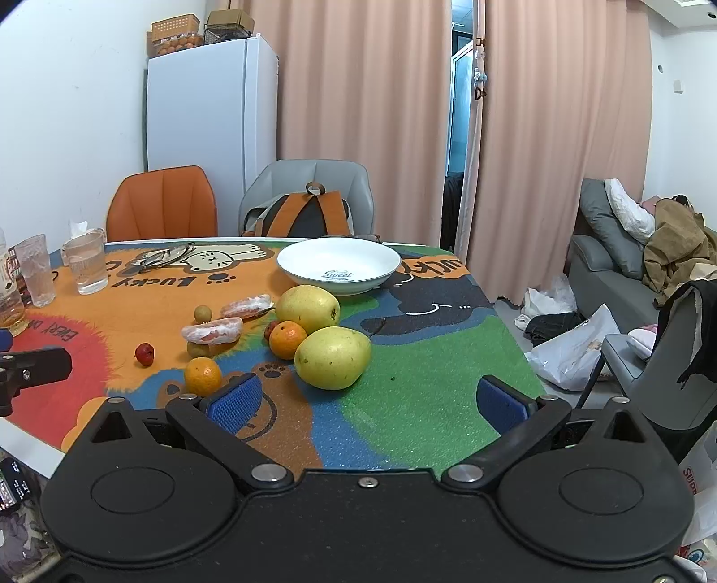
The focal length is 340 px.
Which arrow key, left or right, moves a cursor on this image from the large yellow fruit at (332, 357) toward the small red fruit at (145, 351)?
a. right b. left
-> b
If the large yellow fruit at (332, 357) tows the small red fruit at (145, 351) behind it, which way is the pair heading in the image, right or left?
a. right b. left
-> a
